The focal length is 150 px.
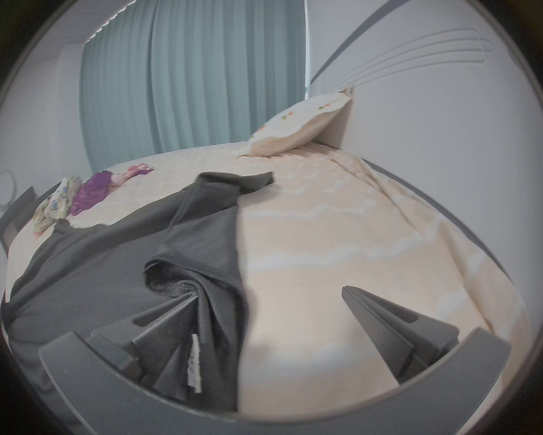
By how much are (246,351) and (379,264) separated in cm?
12.5

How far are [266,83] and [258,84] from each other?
73mm

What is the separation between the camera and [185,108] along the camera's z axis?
1.110 metres

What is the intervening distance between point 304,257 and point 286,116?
48.8 cm

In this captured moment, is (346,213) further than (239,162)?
No

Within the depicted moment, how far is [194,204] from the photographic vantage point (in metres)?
0.156

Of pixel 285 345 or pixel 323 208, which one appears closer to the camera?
pixel 285 345

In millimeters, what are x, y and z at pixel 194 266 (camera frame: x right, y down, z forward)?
(-54, 34, 95)

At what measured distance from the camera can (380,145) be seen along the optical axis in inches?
10.43

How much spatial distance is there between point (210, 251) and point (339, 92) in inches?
23.36

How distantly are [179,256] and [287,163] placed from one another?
362 millimetres

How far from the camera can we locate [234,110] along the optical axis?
116.3 cm

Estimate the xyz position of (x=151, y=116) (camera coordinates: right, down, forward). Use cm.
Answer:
(-128.6, -108.4, 109.6)

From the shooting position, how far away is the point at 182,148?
4.384 ft

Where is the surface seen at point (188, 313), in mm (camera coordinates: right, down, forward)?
(-45, 52, 65)

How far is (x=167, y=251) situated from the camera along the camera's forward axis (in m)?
0.106

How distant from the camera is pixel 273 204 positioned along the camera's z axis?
0.668 ft

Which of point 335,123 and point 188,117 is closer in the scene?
point 335,123

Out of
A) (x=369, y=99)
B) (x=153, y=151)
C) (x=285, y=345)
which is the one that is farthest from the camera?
(x=153, y=151)

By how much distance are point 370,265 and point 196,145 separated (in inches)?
66.71

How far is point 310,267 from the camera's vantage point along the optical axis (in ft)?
0.375

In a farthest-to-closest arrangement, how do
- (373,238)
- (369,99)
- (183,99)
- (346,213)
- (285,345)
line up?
(183,99) → (369,99) → (346,213) → (373,238) → (285,345)

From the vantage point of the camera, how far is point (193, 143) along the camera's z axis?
1.318 metres
